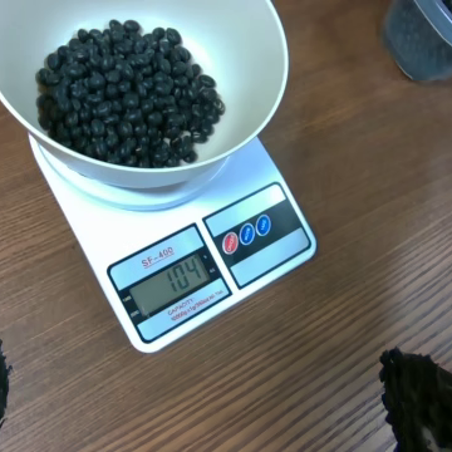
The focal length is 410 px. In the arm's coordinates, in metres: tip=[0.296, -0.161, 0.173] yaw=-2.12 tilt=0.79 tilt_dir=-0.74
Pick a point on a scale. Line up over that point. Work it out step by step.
Scale: pixel (192, 242)
Where the gripper would land: (151, 363)
Error right in the image ~ 0.022 m
Error up in the image ~ 0.078 m
Image right, in the arm's axes = (cos(yaw), sin(yaw)) = (cos(-2.12), sin(-2.12)) = (-0.522, -0.853)
Image up, in the arm's axes = (-sin(yaw), cos(yaw)) = (0.853, -0.522)
Move = error right * image right + error up * image up = 0.022 * (-0.522, -0.853) + 0.078 * (0.853, -0.522) = (0.055, -0.059) m
Target = tip + move = (0.296, -0.161) + (0.055, -0.059) = (0.351, -0.220) m
Distance to move = sqrt(0.055**2 + (-0.059)**2) = 0.081 m
Lined up already (within 0.02 m)? 0.081 >= 0.02, so no
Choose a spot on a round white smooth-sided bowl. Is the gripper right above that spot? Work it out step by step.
Round white smooth-sided bowl: pixel (231, 29)
Where the gripper would land: (151, 363)
Error right in the image ~ 0.037 m
Error up in the image ~ 0.217 m
Image right, in the arm's axes = (cos(yaw), sin(yaw)) = (cos(-2.12), sin(-2.12)) = (-0.522, -0.853)
Image up, in the arm's axes = (-sin(yaw), cos(yaw)) = (0.853, -0.522)
Move = error right * image right + error up * image up = 0.037 * (-0.522, -0.853) + 0.217 * (0.853, -0.522) = (0.166, -0.145) m
Target = tip + move = (0.296, -0.161) + (0.166, -0.145) = (0.462, -0.306) m
Distance to move = sqrt(0.166**2 + (-0.145)**2) = 0.220 m
Lined up (within 0.02 m)? 0.220 >= 0.02, so no
